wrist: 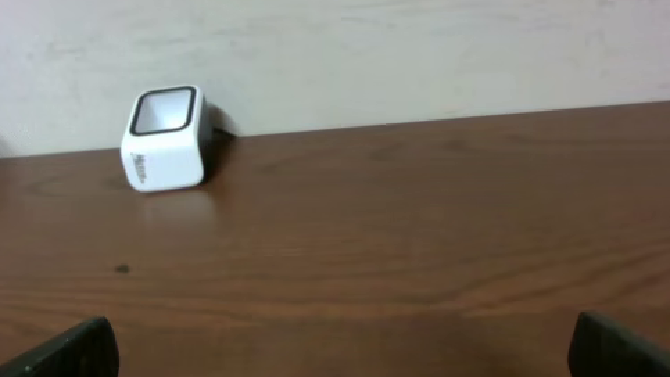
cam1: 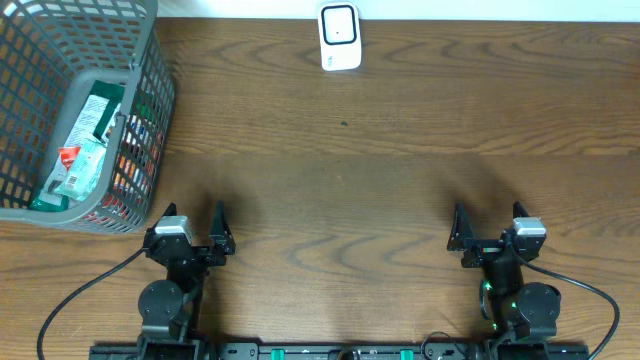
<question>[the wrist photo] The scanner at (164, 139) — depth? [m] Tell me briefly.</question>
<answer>I'd say 0.493 m.</answer>
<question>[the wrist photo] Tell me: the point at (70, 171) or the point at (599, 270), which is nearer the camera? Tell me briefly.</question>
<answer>The point at (599, 270) is closer to the camera.</answer>
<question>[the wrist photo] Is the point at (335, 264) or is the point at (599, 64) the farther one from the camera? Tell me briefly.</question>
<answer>The point at (599, 64) is more distant.</answer>
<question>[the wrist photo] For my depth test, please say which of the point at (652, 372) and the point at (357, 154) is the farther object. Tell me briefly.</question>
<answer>That would be the point at (357, 154).</answer>
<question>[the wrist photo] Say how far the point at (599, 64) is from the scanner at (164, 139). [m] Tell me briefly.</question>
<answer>It comes to 0.520 m.</answer>
